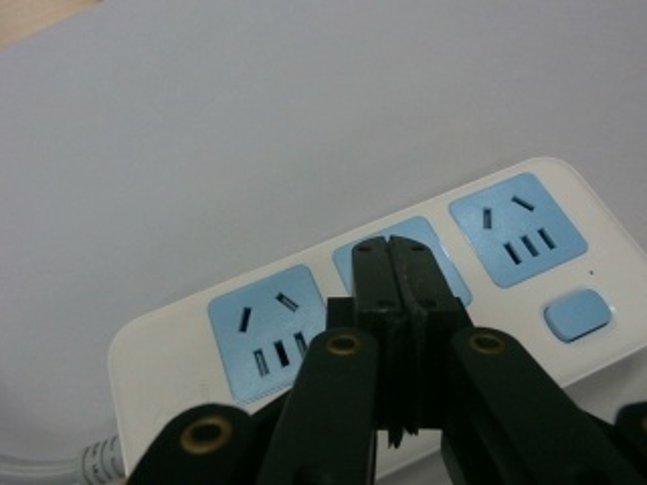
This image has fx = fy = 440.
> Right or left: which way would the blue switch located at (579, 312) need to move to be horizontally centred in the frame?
Left
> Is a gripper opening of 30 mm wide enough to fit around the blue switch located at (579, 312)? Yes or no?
Yes
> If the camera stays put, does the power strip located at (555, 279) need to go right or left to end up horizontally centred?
Left
